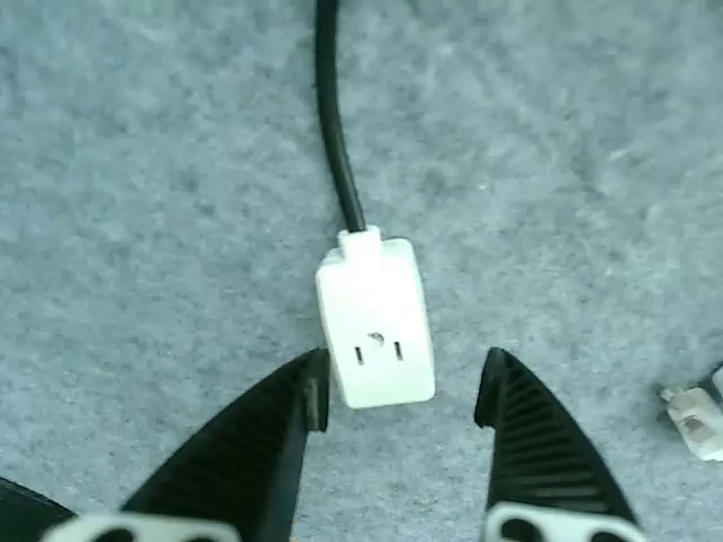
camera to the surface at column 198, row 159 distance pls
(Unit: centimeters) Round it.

15 centimeters.

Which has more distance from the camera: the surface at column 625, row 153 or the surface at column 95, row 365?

The surface at column 95, row 365.

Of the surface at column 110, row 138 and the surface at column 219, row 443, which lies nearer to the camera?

The surface at column 219, row 443.

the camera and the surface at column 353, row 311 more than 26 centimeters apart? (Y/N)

N.

